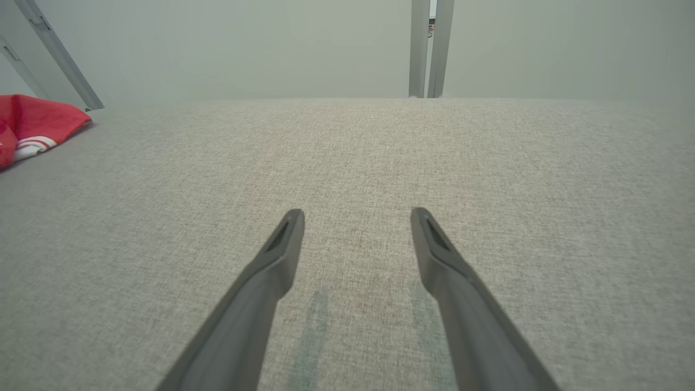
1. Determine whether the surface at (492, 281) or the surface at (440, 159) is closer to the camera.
The surface at (492, 281)
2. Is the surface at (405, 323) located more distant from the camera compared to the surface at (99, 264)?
No
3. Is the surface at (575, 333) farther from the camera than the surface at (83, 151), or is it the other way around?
The surface at (83, 151)
